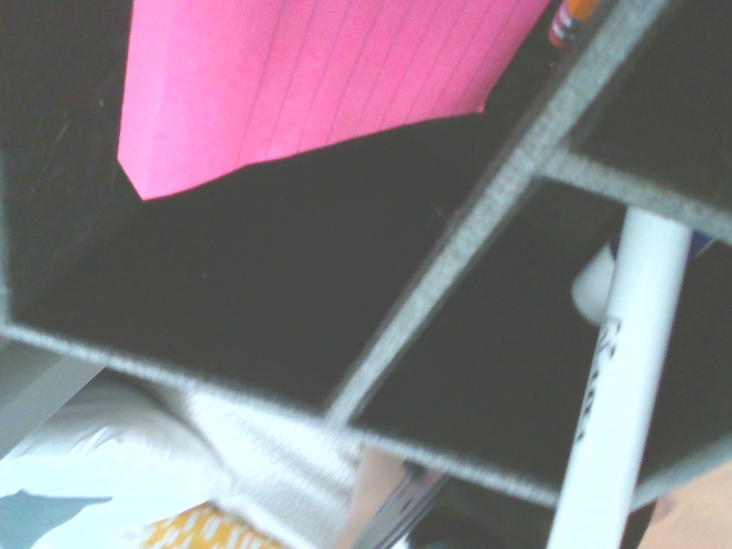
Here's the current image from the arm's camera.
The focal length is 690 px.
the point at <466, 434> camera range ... 16.8 cm.
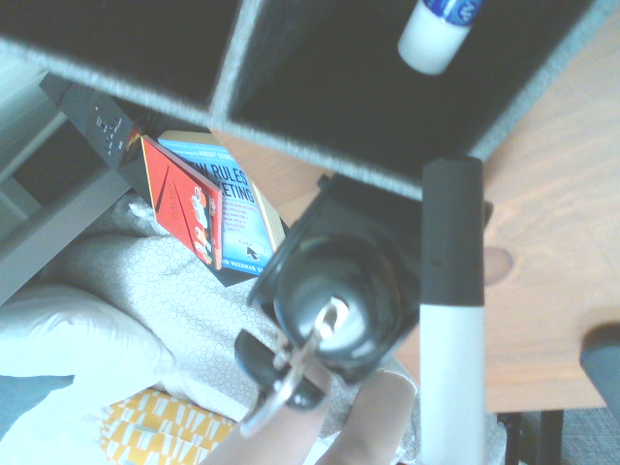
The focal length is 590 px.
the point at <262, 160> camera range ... 29.5 cm.
